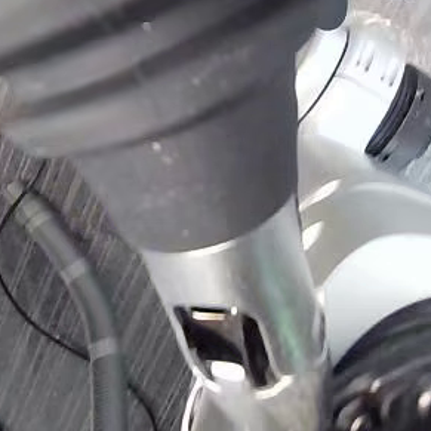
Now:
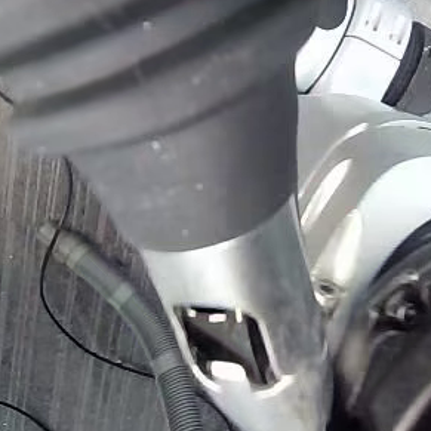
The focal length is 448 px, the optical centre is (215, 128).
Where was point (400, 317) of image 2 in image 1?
moved
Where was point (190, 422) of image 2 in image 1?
[116, 413]
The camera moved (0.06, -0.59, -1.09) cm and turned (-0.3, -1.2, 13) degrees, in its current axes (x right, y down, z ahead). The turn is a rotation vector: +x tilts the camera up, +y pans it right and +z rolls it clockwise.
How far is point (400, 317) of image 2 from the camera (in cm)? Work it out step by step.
Match in image 1: it moved, so can't triangulate
Depth ≈ 9.6 cm
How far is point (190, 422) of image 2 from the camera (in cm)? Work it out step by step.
Match in image 1: (116, 413)
Lens distortion: small
With the camera's turn undone = (116, 413) rotated by (0.3, 1.2, -13) degrees = (192, 423)
Disparity in x = 192 - 190 = 2 px, too small to triangulate
Depth ≈ 61.6 cm
